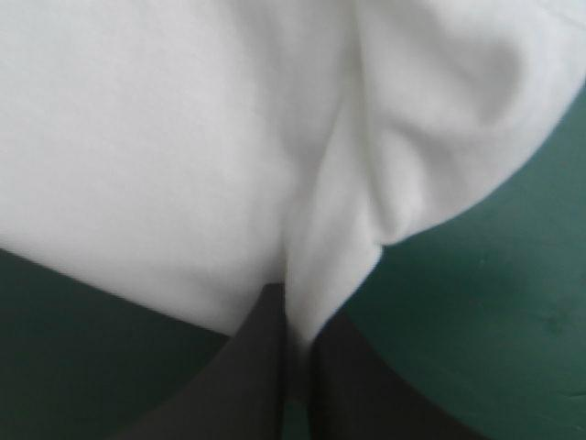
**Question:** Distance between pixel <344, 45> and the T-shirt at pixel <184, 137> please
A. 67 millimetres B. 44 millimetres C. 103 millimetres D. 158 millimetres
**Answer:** B.

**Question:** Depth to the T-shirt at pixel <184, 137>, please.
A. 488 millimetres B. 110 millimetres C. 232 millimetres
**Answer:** B.

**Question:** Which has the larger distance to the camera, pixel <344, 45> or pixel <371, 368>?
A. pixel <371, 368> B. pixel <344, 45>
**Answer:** B.

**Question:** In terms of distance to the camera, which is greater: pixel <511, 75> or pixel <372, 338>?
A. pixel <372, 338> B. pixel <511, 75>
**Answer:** A.

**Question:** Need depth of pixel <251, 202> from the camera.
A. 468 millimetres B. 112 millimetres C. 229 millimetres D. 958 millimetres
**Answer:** B.

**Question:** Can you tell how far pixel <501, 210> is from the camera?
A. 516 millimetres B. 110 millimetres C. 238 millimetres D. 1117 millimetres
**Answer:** B.

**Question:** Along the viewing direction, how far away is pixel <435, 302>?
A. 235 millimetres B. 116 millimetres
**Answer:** B.

